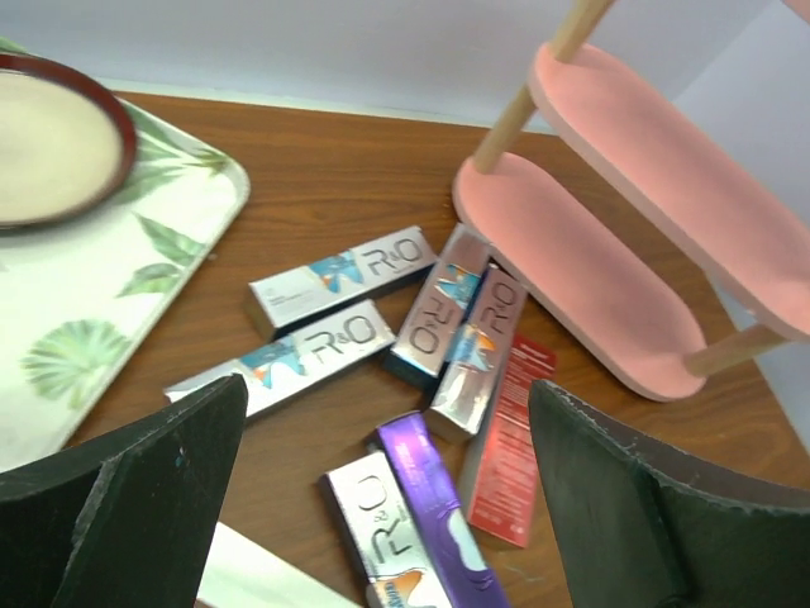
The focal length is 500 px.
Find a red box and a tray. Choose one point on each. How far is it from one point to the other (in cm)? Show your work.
Red box: at (499, 480), depth: about 42.0 cm
Tray: at (89, 284), depth: about 40.0 cm
Gap in the image plane: about 37.7 cm
Depth gap = 42.0 - 40.0 = 2.0 cm
Straight-line distance = sqrt(gap in the image plane^2 + depth gap^2) = sqrt(37.7^2 + 2.0^2) = 37.8 cm
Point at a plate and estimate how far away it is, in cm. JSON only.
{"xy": [68, 145], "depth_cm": 44.0}
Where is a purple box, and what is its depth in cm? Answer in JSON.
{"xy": [471, 583], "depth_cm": 36.5}
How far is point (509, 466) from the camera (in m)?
0.43
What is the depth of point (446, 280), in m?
0.50
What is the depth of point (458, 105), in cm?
70.2
